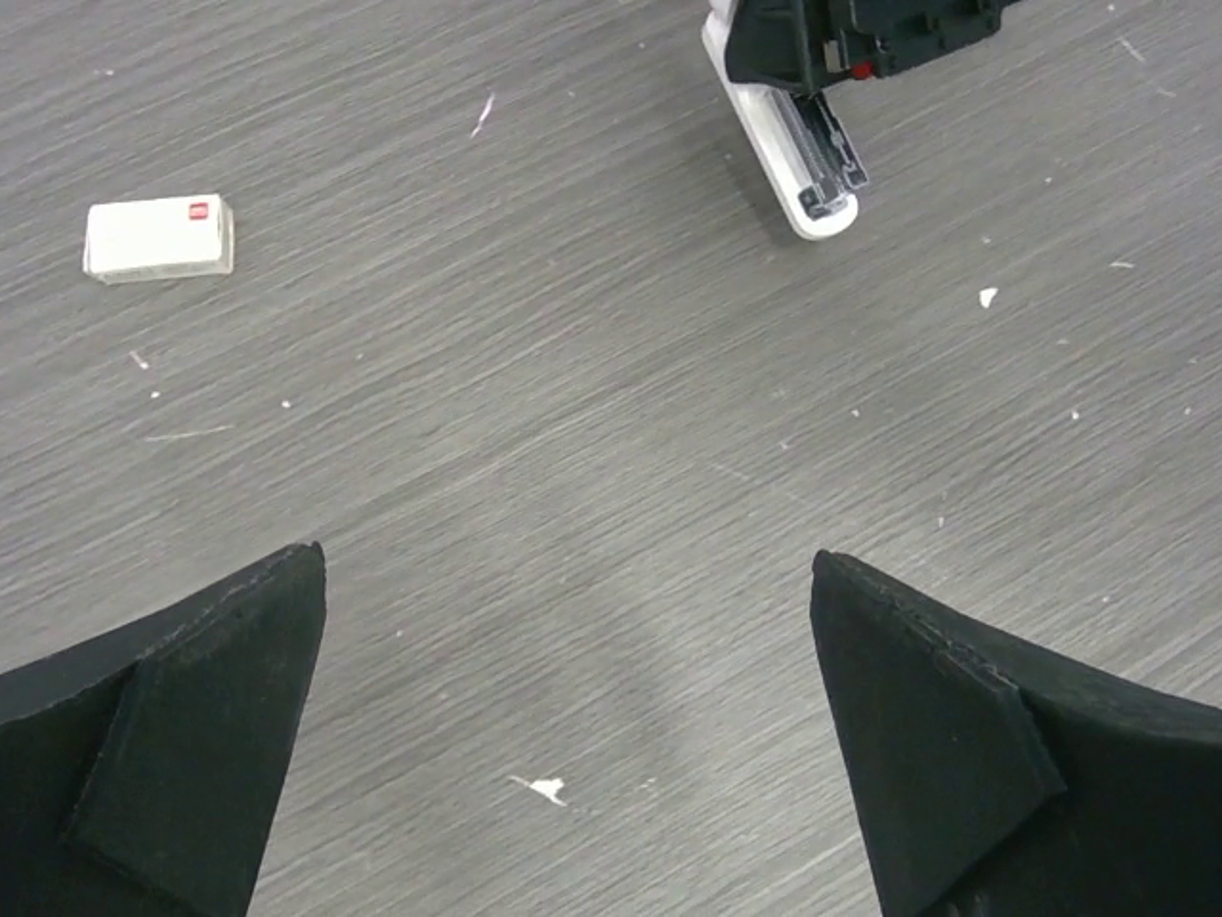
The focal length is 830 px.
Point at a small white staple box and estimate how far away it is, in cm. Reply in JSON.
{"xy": [155, 239], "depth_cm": 34.3}
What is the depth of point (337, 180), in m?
0.368
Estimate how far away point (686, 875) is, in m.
0.308
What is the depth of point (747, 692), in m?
0.323
